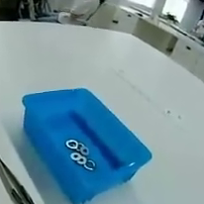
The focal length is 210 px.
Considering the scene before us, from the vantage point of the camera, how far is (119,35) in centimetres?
113.4

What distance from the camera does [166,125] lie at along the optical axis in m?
0.479

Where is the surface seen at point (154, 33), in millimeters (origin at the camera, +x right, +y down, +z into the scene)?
(875, -1113, 3184)

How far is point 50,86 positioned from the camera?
1.424 feet

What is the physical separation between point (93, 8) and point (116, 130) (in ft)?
7.039

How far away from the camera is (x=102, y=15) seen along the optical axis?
399.5 centimetres

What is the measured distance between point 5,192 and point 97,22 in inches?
165.26

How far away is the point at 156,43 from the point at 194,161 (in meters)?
3.180

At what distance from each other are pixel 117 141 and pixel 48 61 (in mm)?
321

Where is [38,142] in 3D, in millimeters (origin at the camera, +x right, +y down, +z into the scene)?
(-88, 55, 275)

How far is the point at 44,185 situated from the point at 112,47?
718 millimetres

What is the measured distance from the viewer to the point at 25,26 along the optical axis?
766mm

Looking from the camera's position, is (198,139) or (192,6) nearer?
(198,139)

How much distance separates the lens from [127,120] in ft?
1.415

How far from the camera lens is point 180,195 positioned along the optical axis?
0.309 m

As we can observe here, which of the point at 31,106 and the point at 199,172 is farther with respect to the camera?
the point at 199,172

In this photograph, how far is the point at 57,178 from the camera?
0.811 feet

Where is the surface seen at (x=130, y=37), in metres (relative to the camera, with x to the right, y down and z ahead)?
(0.176, -0.386, 1.203)

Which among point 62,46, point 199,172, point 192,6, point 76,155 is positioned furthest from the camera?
point 192,6

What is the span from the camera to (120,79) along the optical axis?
59.3 cm

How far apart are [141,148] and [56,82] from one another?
253mm

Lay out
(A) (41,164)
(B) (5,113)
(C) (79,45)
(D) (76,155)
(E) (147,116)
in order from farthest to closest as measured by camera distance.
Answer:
(C) (79,45), (E) (147,116), (B) (5,113), (D) (76,155), (A) (41,164)

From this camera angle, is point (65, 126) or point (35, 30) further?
point (35, 30)
